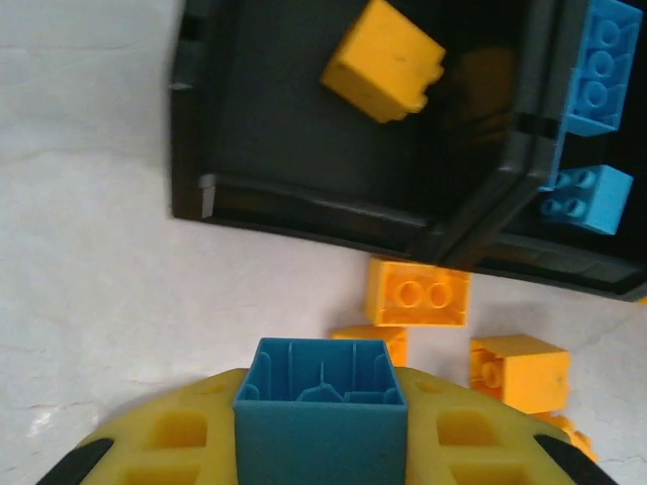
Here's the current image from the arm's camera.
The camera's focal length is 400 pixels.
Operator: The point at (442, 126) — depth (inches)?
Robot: 7.2
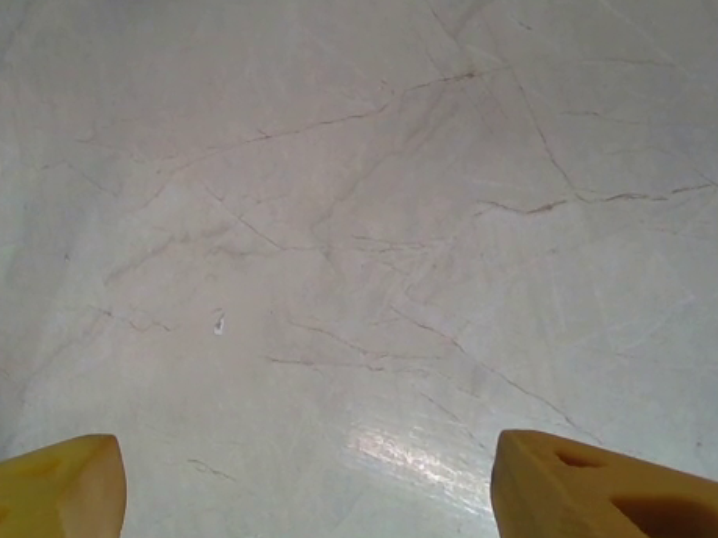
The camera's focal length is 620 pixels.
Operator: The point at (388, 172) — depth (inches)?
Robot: 9.4
